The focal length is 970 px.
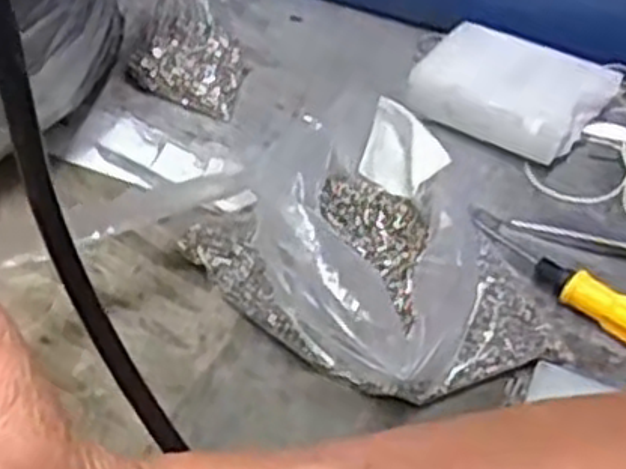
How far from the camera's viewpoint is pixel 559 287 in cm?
41.9

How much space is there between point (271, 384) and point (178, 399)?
0.037 metres

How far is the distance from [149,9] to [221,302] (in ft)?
0.529

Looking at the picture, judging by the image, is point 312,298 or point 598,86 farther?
point 598,86

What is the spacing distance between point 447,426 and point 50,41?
0.685 ft

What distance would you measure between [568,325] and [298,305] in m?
0.118

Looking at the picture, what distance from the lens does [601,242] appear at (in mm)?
439

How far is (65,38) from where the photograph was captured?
372 millimetres

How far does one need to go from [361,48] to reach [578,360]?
209mm

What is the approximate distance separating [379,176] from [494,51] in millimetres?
95

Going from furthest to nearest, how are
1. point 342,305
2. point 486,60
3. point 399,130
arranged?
point 486,60
point 399,130
point 342,305

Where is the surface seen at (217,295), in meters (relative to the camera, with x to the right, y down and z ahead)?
(-0.040, 0.025, 0.401)

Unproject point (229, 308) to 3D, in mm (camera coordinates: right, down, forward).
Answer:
(-34, 31, 396)

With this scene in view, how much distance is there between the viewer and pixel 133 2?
469mm

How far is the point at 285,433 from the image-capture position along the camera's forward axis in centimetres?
36.6

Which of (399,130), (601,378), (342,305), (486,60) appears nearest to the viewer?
(342,305)

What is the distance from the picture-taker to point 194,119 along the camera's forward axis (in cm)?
47.8

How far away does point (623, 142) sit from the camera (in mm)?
484

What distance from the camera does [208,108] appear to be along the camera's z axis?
0.480 metres

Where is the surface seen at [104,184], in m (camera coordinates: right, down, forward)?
(-0.096, -0.023, 0.442)

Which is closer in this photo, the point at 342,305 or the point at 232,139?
the point at 342,305

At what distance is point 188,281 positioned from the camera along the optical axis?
0.408 metres

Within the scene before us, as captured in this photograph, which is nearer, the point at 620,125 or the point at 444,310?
the point at 444,310
